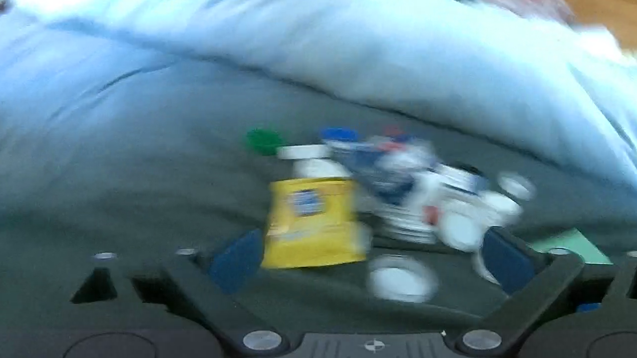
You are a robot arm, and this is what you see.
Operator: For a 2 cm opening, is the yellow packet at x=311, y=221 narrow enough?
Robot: No.
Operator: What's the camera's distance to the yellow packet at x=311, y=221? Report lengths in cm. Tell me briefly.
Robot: Looks like 24.5 cm.
